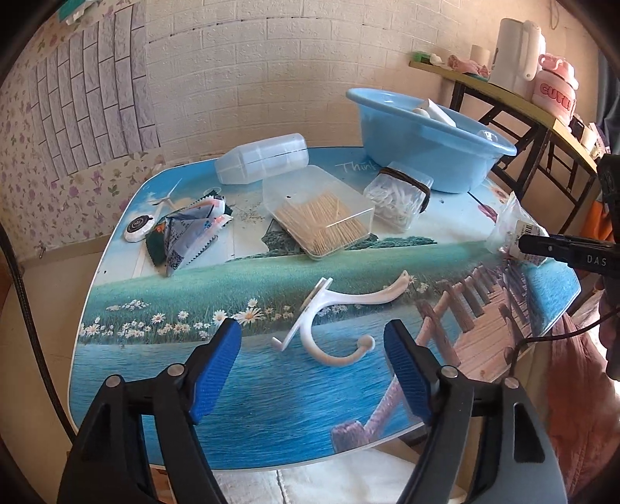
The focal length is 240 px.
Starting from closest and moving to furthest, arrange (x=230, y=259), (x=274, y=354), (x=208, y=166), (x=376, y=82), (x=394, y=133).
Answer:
(x=274, y=354) < (x=230, y=259) < (x=394, y=133) < (x=208, y=166) < (x=376, y=82)

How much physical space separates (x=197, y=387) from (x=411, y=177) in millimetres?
242

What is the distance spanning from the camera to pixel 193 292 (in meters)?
0.153

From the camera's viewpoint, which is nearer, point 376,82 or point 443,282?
point 443,282

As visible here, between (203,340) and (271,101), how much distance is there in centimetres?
76.1

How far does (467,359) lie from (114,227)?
4.145 ft

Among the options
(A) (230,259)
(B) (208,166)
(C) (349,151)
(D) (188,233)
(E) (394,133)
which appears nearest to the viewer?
(D) (188,233)

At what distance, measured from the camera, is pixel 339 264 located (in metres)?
0.175

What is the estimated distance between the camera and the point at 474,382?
61 mm

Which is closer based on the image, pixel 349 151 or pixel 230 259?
pixel 230 259

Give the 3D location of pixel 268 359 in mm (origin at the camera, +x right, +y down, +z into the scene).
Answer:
(-24, 56, 125)

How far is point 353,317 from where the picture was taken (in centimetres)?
14.5

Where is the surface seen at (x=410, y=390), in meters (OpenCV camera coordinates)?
(0.037, 0.049, 0.074)

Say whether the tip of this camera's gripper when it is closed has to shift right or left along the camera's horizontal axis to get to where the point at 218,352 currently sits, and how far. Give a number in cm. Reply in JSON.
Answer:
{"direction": "left", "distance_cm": 3.5}

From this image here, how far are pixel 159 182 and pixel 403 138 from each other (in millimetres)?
316

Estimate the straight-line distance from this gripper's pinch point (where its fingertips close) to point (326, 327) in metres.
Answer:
0.015

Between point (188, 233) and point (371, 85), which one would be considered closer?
point (188, 233)

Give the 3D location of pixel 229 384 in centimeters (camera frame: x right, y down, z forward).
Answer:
(-4.5, 6.9, 11.2)

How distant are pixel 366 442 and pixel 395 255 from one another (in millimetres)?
139

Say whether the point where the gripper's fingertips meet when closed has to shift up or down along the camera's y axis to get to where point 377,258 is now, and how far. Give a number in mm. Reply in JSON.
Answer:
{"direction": "up", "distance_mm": 35}

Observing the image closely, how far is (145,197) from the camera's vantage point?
0.800 feet

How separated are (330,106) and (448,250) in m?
0.714

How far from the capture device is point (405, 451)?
0.088 metres

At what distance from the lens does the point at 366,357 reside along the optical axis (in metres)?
0.127

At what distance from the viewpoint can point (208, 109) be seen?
1.997ft

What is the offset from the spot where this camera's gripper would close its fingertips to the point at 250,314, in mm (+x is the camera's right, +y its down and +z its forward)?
(-38, 0, 14)

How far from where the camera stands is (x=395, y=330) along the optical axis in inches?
3.76
